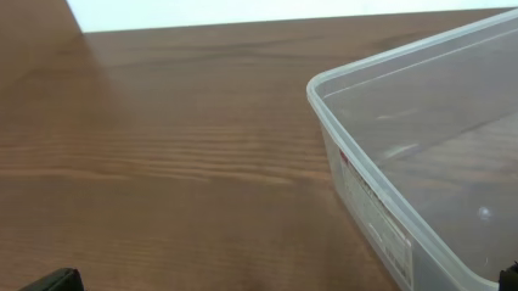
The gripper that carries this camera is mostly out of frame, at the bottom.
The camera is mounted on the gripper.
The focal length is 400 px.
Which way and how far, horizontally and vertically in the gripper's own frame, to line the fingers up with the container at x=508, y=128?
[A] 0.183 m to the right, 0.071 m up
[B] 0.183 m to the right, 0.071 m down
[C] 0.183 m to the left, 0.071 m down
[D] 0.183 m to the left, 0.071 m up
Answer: B
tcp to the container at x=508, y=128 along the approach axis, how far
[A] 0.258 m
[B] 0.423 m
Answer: A
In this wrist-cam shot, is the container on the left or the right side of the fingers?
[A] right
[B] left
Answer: A
